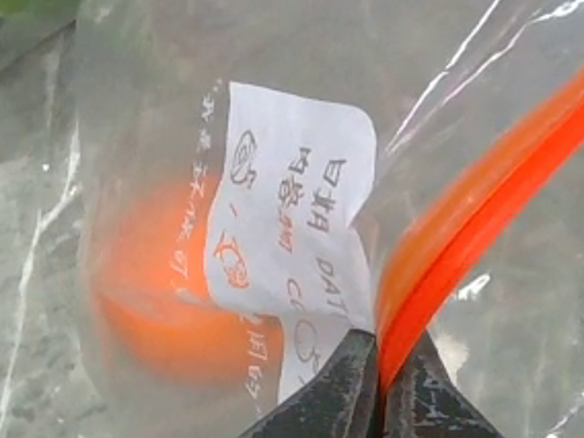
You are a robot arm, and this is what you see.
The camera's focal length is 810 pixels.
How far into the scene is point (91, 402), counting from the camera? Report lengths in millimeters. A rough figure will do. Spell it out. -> three hundred forty-two millimetres
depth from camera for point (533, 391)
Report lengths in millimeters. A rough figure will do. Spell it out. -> three hundred seventy-two millimetres
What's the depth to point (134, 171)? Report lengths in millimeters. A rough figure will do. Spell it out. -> three hundred fifty-three millimetres
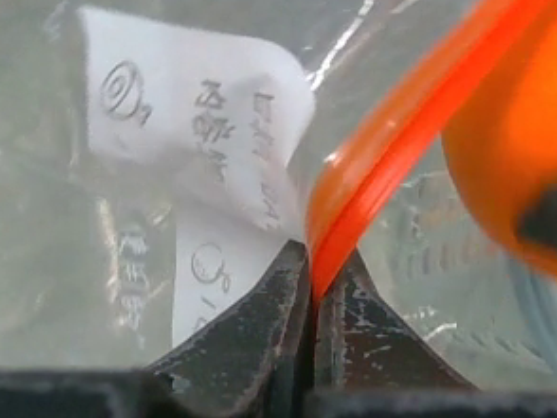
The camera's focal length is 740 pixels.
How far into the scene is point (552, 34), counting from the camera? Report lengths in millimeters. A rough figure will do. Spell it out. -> one hundred thirty-six millimetres
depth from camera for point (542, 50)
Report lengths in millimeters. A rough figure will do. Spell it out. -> one hundred thirty-six millimetres
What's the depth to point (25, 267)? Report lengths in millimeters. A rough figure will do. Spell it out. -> three hundred fifty-seven millimetres
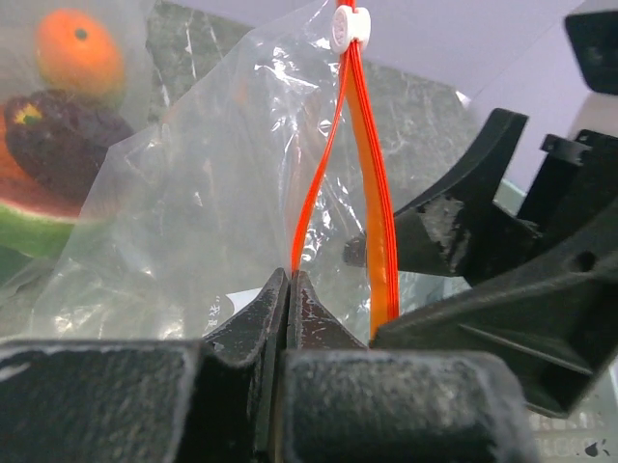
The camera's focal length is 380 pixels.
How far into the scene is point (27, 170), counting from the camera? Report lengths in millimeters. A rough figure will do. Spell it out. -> two hundred thirty-nine millimetres
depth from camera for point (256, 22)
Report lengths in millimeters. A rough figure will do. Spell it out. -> five hundred ninety-eight millimetres
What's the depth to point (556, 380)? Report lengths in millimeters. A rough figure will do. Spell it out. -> one hundred forty-five millimetres
